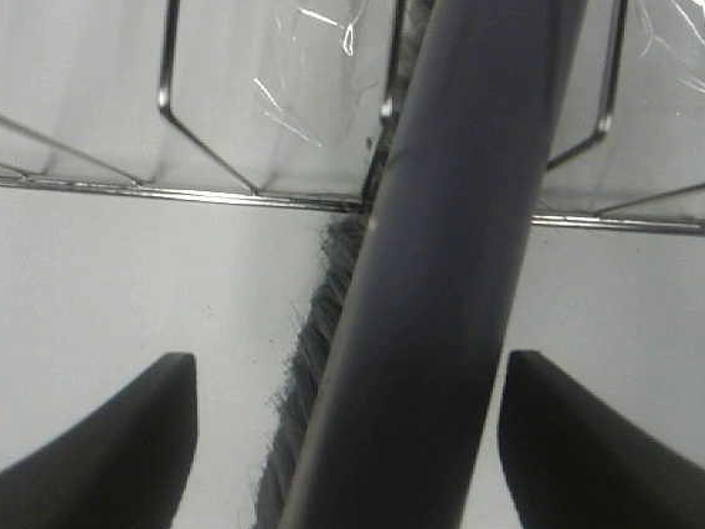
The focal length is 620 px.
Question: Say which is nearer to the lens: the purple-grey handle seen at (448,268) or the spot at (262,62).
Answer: purple-grey handle seen at (448,268)

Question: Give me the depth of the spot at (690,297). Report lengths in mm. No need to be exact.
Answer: 206

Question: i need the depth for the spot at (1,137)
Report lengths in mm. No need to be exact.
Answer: 206

